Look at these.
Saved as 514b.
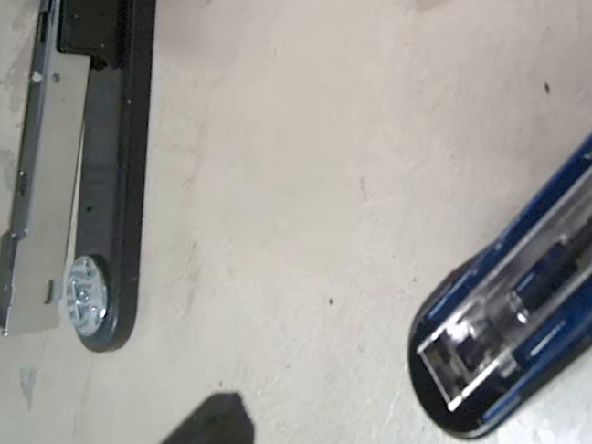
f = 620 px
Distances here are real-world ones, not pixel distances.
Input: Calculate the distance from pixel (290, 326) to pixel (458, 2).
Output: 4.3 inches
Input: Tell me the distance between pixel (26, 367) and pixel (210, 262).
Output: 5.8 inches
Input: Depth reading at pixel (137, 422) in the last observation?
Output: 11.1 inches
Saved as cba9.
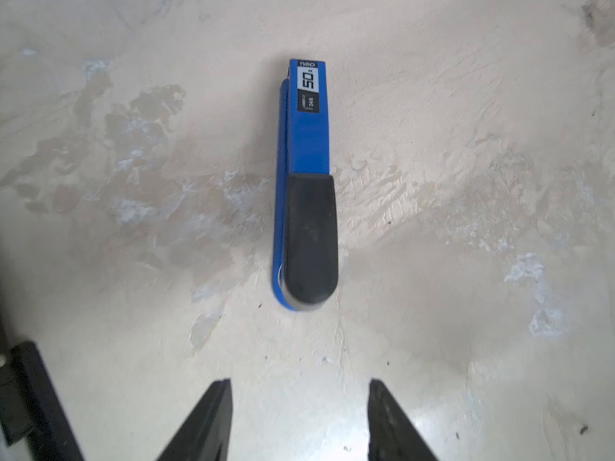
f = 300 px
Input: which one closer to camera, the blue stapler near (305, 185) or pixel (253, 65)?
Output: the blue stapler near (305, 185)
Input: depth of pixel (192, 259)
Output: 8.1 inches
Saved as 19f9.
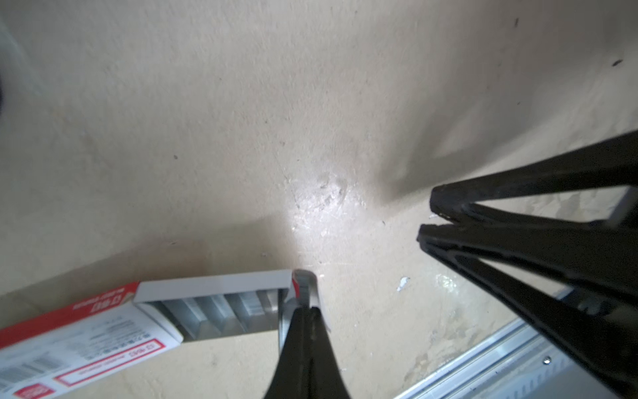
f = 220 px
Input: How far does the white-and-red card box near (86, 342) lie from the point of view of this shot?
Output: 3.7 inches
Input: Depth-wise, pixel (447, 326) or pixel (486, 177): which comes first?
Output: pixel (486, 177)
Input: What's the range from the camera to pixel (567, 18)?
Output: 4.8 inches
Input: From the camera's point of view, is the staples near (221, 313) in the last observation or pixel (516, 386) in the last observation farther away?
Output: pixel (516, 386) in the last observation
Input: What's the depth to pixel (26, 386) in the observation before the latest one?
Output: 7.0 inches
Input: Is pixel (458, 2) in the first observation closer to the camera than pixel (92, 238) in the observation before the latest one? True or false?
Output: true
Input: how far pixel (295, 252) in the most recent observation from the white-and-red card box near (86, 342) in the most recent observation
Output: 3.7 inches
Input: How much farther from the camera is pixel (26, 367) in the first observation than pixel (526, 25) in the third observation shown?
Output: 9.3 inches
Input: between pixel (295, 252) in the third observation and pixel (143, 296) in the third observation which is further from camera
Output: pixel (295, 252) in the third observation
